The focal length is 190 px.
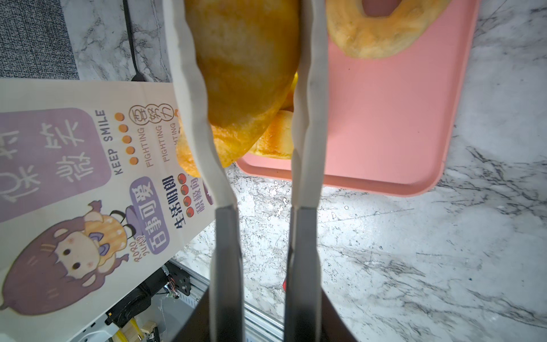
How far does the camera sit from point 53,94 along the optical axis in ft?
0.538

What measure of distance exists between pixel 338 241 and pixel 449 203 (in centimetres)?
13.9

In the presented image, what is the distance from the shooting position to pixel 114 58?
42.5 centimetres

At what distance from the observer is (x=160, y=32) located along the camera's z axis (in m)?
0.344

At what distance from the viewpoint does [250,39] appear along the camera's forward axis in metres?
0.075

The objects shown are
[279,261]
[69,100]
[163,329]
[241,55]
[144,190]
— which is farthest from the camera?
[163,329]

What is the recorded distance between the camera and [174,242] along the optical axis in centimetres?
26.9

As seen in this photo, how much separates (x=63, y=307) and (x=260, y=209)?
0.246m

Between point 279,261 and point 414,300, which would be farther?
point 279,261

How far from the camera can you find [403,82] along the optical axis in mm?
201

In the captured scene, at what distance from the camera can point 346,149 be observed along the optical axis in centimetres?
24.5

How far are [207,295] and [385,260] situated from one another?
0.917 feet

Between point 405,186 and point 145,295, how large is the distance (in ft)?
1.969

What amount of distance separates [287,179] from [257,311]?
31.6 cm

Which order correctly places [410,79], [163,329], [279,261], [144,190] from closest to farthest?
1. [410,79]
2. [144,190]
3. [279,261]
4. [163,329]

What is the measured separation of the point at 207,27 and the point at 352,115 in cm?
20.5

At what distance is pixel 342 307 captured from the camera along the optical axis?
31.3 centimetres

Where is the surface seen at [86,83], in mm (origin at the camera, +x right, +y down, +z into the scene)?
(-172, -73, 183)

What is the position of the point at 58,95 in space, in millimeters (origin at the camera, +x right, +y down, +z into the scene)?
(-181, -56, 167)

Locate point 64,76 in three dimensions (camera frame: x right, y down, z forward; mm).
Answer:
(-550, -224, 522)

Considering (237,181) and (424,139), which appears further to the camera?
(237,181)

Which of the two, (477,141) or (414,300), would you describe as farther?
(414,300)

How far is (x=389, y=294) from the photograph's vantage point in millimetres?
271
